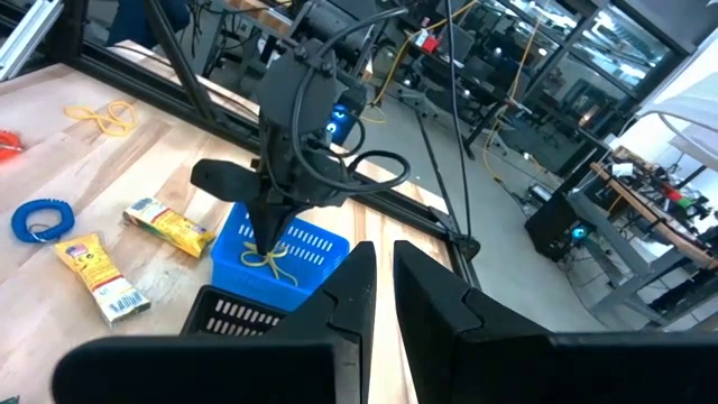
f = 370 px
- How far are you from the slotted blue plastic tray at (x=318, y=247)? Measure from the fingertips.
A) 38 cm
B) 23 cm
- A
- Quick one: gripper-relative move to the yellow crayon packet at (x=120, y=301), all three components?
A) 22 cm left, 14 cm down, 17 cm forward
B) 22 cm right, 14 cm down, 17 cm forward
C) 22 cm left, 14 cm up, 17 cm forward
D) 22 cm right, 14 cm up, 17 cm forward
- A
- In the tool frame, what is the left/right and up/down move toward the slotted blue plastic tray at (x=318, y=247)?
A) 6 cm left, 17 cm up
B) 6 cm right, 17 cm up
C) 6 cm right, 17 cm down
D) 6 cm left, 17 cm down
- D
